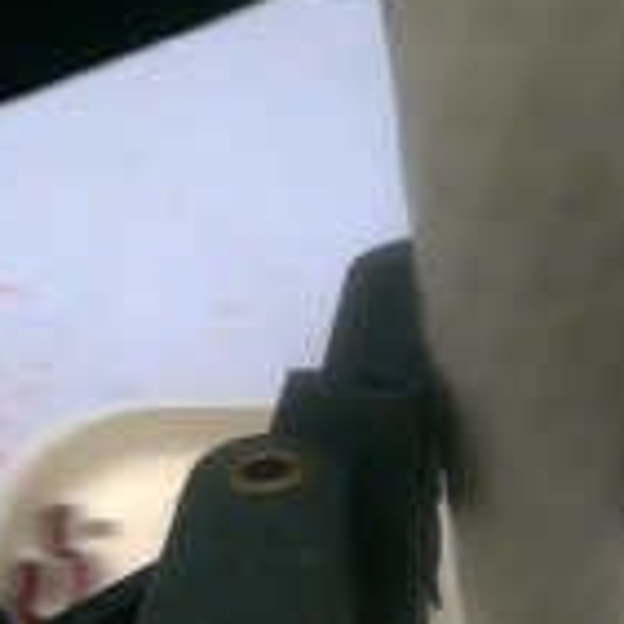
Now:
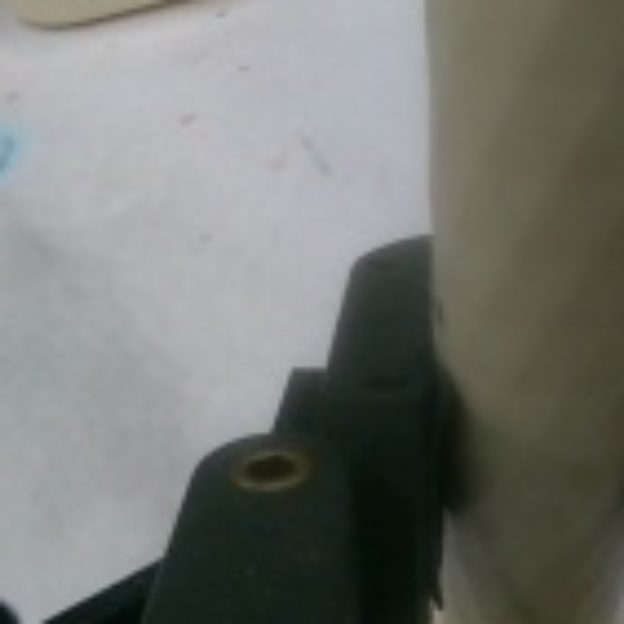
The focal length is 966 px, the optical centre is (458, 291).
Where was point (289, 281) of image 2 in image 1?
out of view
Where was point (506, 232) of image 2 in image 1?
moved
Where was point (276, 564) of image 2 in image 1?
on the gripper
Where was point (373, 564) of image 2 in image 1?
on the gripper
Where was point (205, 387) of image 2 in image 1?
out of view
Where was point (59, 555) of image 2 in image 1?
out of view
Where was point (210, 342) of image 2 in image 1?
out of view
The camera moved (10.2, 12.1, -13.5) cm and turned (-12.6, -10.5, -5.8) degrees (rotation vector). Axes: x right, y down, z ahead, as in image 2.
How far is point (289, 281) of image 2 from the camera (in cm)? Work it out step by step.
In image 1: out of view, so can't triangulate
Depth ≈ 28.8 cm
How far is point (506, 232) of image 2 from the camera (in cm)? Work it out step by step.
In image 1: it moved, so can't triangulate
Depth ≈ 7.0 cm
